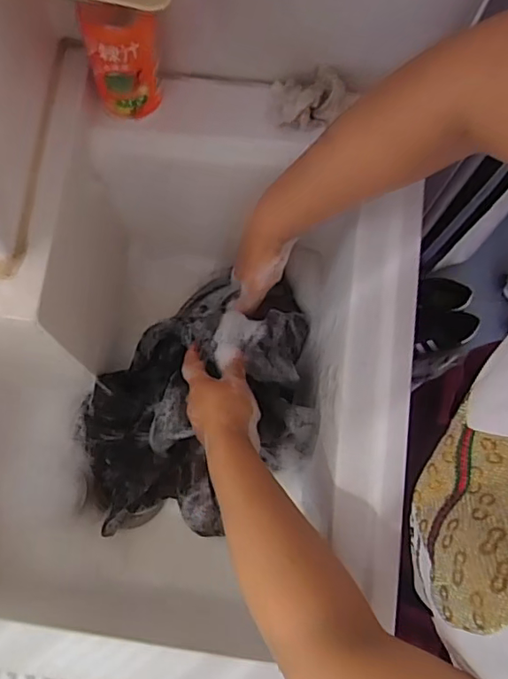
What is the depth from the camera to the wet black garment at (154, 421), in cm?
58.3
